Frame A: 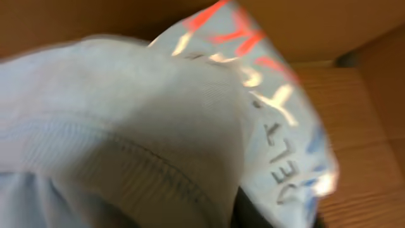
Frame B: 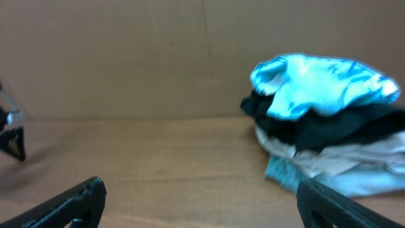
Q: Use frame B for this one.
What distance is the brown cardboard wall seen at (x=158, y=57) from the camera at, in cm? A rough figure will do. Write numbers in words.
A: sixty-one centimetres
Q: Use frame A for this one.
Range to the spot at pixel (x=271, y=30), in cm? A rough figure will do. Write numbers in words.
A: twenty-eight centimetres
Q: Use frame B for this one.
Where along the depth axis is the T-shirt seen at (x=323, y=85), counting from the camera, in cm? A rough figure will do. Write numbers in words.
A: thirty-four centimetres
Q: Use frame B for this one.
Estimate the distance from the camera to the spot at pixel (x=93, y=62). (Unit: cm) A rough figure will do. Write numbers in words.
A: sixty-seven centimetres
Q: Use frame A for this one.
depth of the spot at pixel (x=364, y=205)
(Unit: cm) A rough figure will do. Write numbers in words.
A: thirty-four centimetres
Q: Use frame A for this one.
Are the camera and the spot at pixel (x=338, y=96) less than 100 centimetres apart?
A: yes
